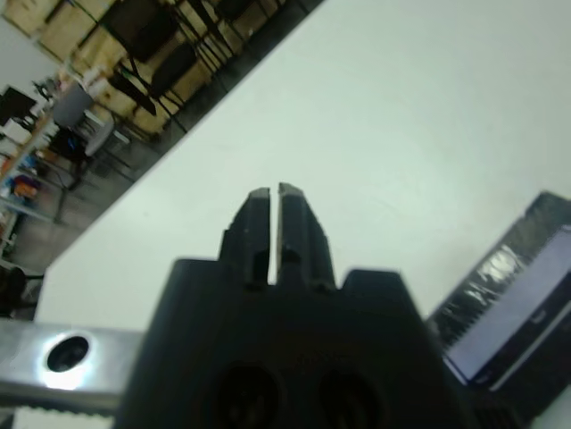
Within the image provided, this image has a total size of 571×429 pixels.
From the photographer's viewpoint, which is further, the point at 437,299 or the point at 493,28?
the point at 493,28

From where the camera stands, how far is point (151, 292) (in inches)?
12.57

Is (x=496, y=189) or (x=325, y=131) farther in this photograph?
(x=325, y=131)

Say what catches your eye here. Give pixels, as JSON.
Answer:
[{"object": "lid", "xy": [522, 308]}]

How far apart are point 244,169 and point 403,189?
0.185 meters

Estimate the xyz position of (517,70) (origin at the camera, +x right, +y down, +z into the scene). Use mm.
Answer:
(185, -110, 192)

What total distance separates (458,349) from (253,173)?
0.239m

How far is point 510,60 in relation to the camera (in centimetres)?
19.7

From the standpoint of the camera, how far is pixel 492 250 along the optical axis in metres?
0.155

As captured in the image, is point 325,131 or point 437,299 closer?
point 437,299

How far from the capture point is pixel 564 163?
152 mm

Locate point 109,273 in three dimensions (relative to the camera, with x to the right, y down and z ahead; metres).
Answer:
(-0.244, 0.085, 0.393)

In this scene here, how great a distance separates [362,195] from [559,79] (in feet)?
0.509

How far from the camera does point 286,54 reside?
383 millimetres

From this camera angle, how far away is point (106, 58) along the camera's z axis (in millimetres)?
2436

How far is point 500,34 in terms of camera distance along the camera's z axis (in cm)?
21.1

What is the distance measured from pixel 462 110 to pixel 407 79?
65 millimetres

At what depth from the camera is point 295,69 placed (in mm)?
352
